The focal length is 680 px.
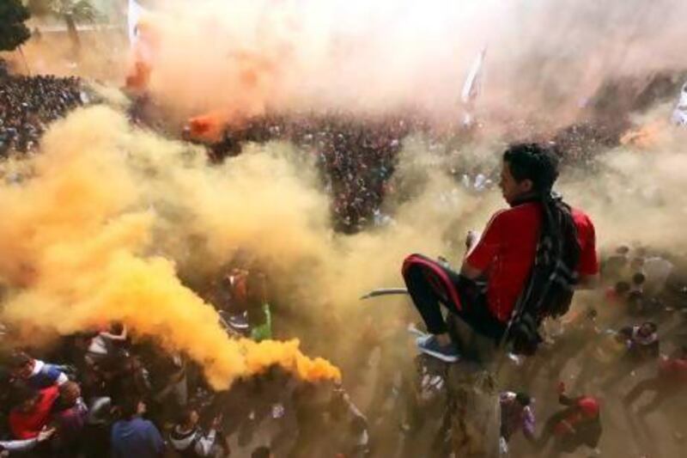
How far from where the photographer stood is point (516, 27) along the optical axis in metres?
14.4

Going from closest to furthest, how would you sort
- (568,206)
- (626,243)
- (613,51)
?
(568,206) < (626,243) < (613,51)

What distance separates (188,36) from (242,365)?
9.92 m

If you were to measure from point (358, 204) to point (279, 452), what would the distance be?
13.6ft

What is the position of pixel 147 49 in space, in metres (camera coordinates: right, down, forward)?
(-4.03, -3.69, 13.94)

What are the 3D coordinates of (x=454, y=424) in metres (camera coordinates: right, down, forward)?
(0.69, 1.21, 4.20)

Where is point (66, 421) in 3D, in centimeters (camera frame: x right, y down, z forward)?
(-225, 156, 551)

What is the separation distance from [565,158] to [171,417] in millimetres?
8385

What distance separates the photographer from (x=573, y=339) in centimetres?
788

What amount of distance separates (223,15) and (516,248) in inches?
487

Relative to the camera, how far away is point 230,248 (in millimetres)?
7836

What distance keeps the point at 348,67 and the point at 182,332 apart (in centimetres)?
937

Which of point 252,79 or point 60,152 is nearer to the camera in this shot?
point 60,152

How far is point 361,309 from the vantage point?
7621 mm

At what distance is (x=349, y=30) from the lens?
14.1 m

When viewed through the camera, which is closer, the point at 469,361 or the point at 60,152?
the point at 469,361

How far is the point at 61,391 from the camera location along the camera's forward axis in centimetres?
558

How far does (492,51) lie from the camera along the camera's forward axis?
14.6 meters

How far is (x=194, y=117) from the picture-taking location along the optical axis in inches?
517

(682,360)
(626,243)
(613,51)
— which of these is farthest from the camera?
(613,51)

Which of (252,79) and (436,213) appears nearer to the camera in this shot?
(436,213)

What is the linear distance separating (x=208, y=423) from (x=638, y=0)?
10.4m

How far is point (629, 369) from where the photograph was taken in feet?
24.4
